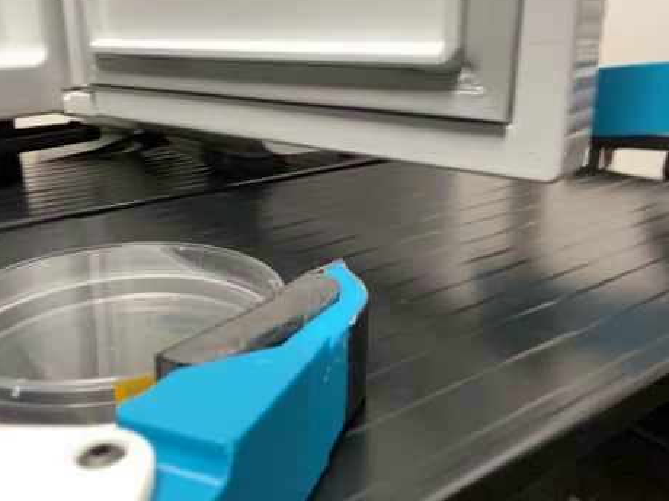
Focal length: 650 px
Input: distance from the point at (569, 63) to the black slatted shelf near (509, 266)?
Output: approx. 0.083 m
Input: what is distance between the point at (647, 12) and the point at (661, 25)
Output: approx. 0.029 m
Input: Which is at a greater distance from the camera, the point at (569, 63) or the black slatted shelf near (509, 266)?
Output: the black slatted shelf near (509, 266)
